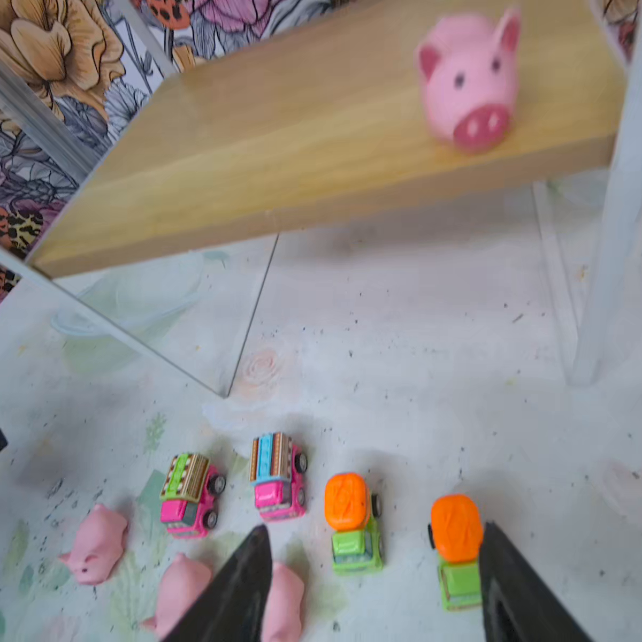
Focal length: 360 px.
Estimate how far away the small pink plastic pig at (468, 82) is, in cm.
10.9
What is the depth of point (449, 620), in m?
0.20
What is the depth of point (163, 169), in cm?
20.2
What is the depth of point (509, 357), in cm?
25.9
